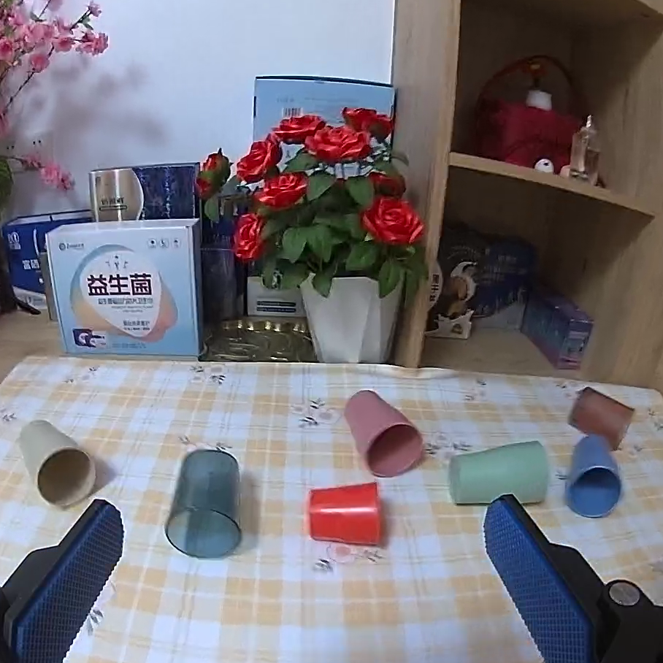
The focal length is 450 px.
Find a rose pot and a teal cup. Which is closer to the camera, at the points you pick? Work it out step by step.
Rose pot: at (354, 323), depth ≈ 66.9 cm
Teal cup: at (504, 471), depth ≈ 43.5 cm
Compare the depths: 43.5 < 66.9
Closer to the camera: teal cup
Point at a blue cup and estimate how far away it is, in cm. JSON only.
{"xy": [593, 480], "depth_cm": 46.1}
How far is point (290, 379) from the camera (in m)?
0.68
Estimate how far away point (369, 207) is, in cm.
50.7
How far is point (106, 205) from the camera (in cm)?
74.9
